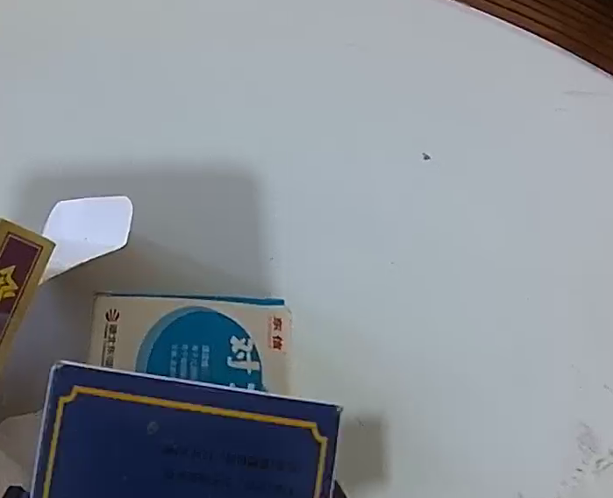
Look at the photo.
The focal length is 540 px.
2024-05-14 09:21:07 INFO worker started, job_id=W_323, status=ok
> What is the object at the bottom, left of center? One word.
Box
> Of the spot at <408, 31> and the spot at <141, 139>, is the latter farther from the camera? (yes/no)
No
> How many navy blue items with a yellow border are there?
There is one navy blue item with a yellow border.
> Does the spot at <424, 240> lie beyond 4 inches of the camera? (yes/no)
Yes
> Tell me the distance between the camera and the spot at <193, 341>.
5.9 inches
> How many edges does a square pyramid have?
Eight edges
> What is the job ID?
The job ID is W_323.
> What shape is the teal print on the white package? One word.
Circle
